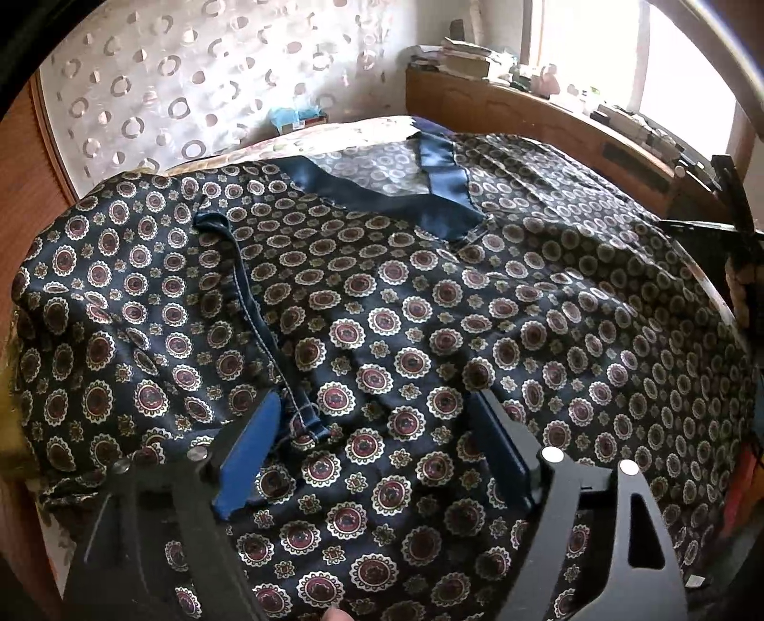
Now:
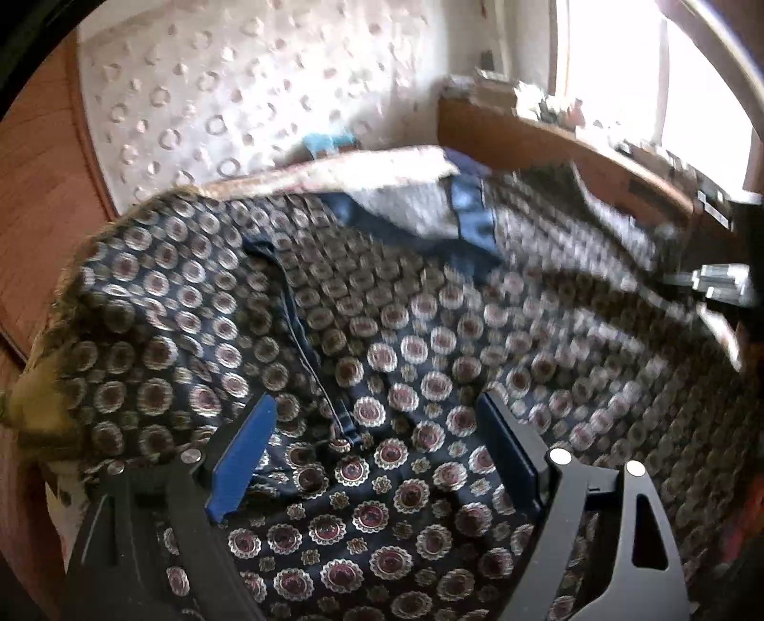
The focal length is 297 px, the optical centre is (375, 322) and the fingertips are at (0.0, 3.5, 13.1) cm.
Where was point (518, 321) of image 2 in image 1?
[501, 285]
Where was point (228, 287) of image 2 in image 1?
[176, 268]
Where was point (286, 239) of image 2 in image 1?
[240, 209]
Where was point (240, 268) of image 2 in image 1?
[190, 246]
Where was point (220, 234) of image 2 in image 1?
[167, 212]
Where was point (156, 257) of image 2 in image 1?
[98, 246]
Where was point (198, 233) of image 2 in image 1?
[143, 214]
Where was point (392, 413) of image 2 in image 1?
[362, 397]
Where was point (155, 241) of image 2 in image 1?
[96, 229]
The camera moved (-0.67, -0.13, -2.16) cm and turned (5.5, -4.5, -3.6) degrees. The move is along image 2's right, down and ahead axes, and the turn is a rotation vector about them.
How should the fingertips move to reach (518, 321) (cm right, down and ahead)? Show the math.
Match in image 1: (501, 285)
Lens distortion: too large to triangulate
Depth ≈ 17.6 cm
Right of the camera ≈ 9.3 cm
Down from the camera ≈ -0.1 cm
From the fingertips = (right, down, depth) - fingertips = (9.3, -0.1, 17.6) - (0.0, 3.5, 13.1) = (9.3, -3.6, 4.5) cm
Is that point where the fingertips would close? no
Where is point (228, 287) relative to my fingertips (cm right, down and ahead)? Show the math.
Match in image 1: (176, 268)
Lens distortion: too large to triangulate
Depth ≈ 18.2 cm
Right of the camera ≈ -9.9 cm
Down from the camera ≈ -2.3 cm
From the fingertips = (right, down, depth) - fingertips = (-9.9, -2.3, 18.2) - (0.0, 3.5, 13.1) = (-9.9, -5.8, 5.1) cm
Is that point where the fingertips would close? no
